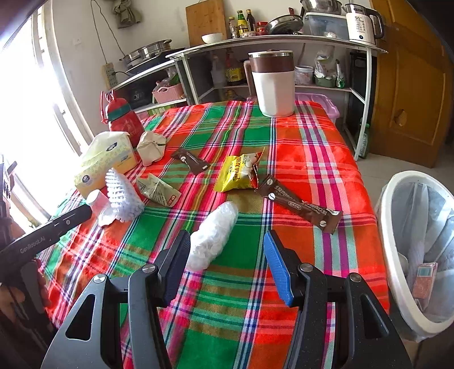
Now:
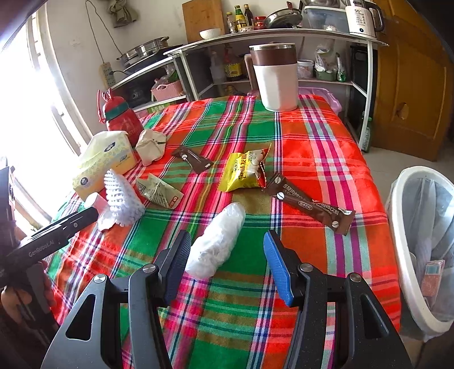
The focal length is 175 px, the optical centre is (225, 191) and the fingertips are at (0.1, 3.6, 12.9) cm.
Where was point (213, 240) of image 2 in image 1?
[207, 235]
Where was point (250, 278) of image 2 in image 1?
[241, 272]
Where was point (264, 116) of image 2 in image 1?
[260, 121]
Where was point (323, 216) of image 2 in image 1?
[311, 216]
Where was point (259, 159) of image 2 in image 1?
[252, 161]
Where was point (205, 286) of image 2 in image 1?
[199, 278]
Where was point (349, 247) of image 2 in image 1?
[337, 246]
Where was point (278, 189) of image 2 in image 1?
[270, 190]
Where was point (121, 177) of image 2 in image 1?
[122, 176]
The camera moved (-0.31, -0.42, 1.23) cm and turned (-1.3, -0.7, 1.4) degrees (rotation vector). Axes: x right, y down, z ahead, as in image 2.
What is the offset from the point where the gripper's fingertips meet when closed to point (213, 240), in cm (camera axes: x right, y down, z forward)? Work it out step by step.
Match in image 1: (207, 235)
Lens distortion: small
Corrected for the turn = (207, 235) rotated by (1.3, 0.7, -1.4) degrees = (210, 231)
Shift in y = 231 - 240 = -9 px, too small to triangulate
Depth by eye ≈ 12.9 cm
Right of the camera ≈ -0.9 cm
Down from the camera ≈ 3.8 cm
From the fingertips = (right, down, depth) - fingertips = (-0.9, 3.8, 12.9) - (0.1, 3.6, 12.9) = (-1.0, 0.2, 0.0) cm
If I closed now, would that point be between the fingertips? yes
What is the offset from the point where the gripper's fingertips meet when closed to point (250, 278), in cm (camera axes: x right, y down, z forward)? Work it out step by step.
Match in image 1: (241, 272)
Lens distortion: too large to triangulate
Depth by eye ≈ 12.5 cm
Right of the camera ≈ 1.9 cm
Down from the camera ≈ 6.9 cm
From the fingertips = (right, down, depth) - fingertips = (1.9, 6.9, 12.5) - (0.1, 3.6, 12.9) = (1.8, 3.3, -0.4) cm
If I closed now, would that point be between the fingertips? no
